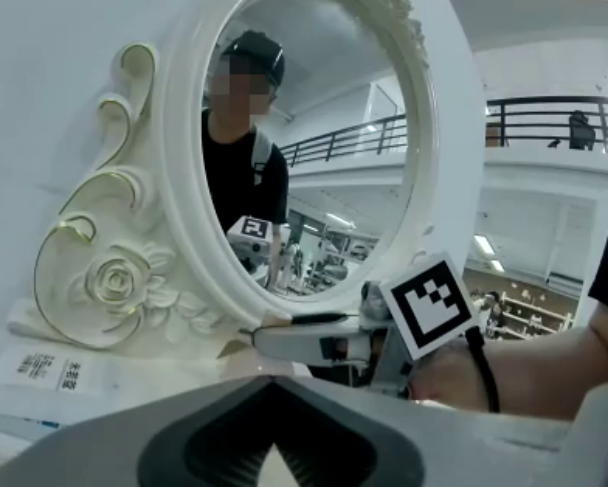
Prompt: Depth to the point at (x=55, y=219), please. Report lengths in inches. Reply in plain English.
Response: 5.6 inches.

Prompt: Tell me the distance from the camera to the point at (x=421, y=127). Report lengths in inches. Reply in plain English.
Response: Approximately 19.2 inches.

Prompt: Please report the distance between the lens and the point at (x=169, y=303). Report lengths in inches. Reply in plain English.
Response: I'd estimate 8.7 inches.

